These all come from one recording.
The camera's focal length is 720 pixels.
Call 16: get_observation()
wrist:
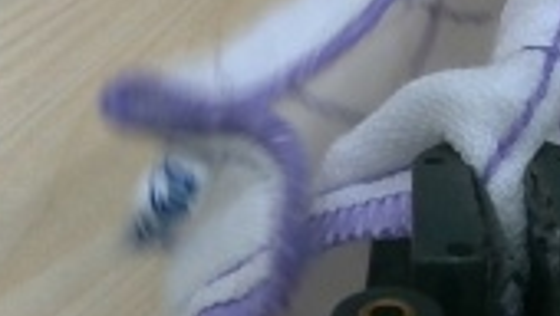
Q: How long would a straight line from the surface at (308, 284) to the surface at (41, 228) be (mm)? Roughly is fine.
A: Around 93 millimeters.
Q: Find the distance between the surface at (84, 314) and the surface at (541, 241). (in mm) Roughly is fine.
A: About 120 millimeters, straight-line.
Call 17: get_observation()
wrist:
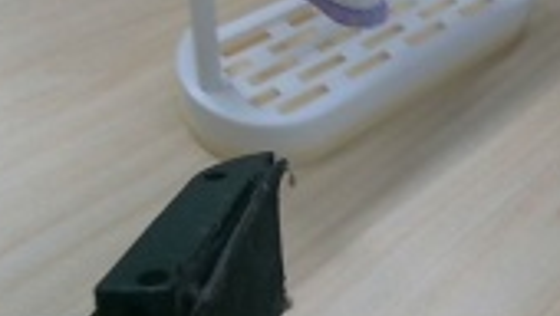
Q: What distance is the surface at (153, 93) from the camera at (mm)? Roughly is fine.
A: Approximately 287 millimeters.
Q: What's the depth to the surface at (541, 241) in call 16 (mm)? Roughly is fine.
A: Its depth is about 83 millimeters.
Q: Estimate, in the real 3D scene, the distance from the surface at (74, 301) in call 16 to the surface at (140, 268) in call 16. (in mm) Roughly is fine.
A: About 15 millimeters.
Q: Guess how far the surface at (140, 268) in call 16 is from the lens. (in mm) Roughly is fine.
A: The depth is 179 millimeters.
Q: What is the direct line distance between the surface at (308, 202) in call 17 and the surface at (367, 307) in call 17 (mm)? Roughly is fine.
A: It's about 45 millimeters.
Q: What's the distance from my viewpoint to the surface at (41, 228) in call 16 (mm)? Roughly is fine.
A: It's about 187 millimeters away.
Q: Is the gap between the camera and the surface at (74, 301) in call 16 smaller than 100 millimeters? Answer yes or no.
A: No.
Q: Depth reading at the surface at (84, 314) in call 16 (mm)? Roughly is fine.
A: Approximately 174 millimeters.
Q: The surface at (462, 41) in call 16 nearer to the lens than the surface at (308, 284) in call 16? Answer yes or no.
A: No.
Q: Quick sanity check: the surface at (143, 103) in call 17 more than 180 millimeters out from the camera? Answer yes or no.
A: Yes.
